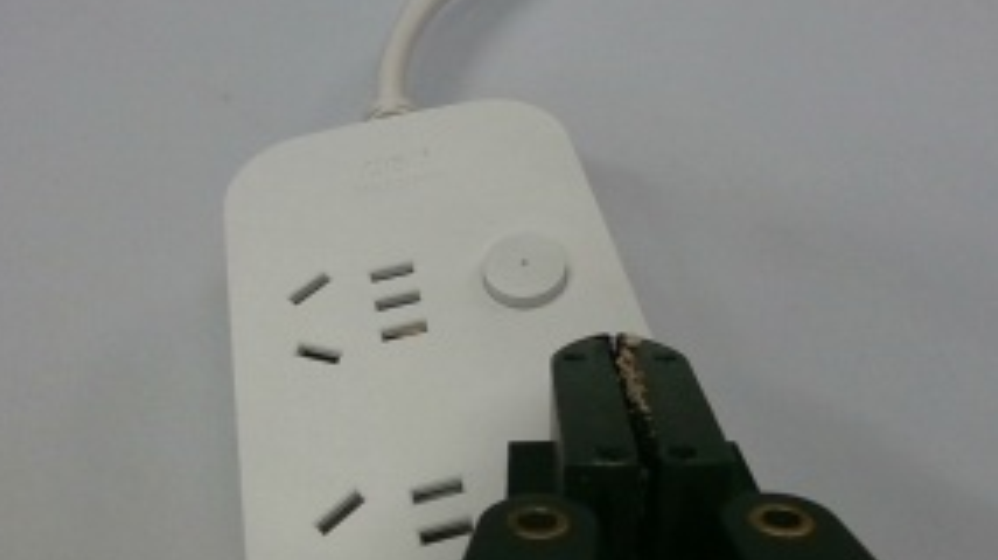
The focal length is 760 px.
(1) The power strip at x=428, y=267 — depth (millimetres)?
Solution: 130 millimetres
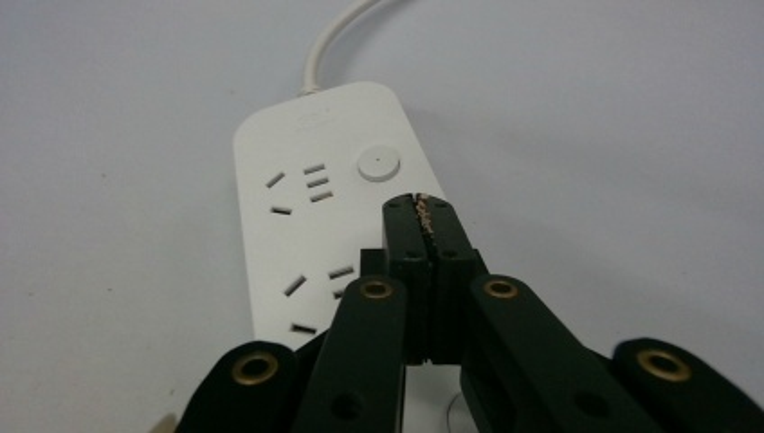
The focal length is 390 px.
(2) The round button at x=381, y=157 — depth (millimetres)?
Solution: 135 millimetres
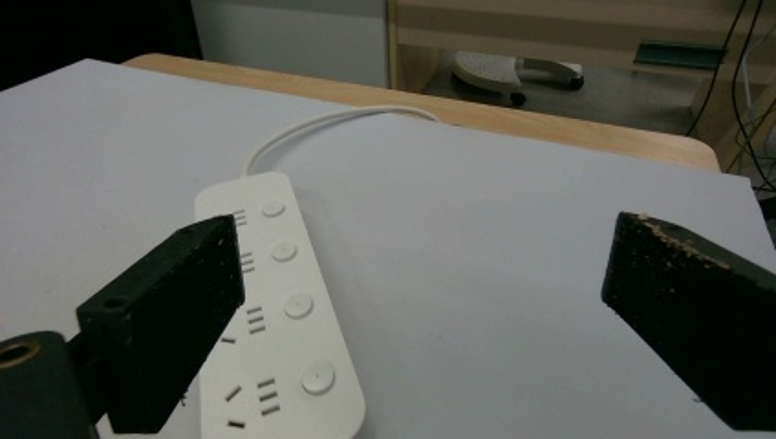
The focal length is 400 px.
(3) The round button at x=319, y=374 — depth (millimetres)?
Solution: 176 millimetres
